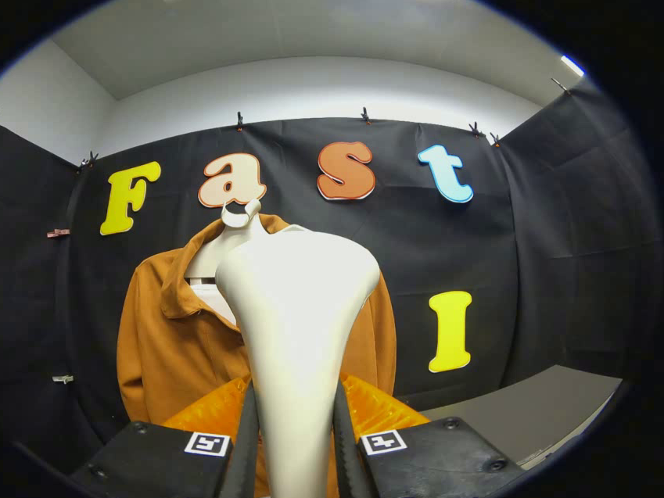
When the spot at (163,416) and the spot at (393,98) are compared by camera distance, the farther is the spot at (393,98).
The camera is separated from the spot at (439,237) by 33.4 in.
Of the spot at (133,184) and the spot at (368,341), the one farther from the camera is the spot at (133,184).
